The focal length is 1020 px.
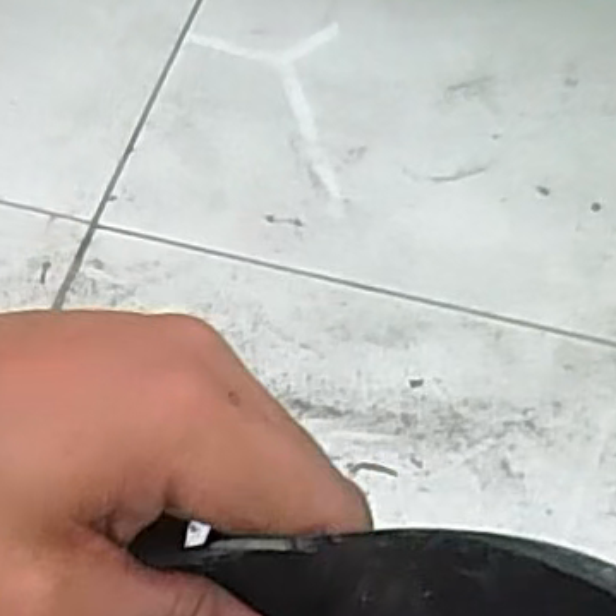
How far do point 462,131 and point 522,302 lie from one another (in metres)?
0.120

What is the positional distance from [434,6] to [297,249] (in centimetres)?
21.2

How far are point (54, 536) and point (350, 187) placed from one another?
0.390 m

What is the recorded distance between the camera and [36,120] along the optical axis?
1.931 ft

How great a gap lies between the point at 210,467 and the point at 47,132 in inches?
16.72

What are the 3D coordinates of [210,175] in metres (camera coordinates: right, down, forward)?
(-0.055, -0.075, 0.569)

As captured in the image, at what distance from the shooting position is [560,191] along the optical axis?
575 mm

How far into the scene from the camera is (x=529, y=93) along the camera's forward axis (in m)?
0.614

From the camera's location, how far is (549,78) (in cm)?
61.9

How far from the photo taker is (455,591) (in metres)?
0.209

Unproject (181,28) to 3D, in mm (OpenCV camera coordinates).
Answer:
(-80, -176, 629)

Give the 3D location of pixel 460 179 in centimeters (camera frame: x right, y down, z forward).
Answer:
(8.5, -7.3, 57.7)

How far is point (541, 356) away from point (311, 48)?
0.793 ft

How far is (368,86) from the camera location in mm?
610

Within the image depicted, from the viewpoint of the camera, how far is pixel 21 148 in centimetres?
57.7

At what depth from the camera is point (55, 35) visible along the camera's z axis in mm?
628

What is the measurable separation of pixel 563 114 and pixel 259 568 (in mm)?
453

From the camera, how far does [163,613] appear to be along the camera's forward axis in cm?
21.6

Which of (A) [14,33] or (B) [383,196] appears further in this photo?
(A) [14,33]
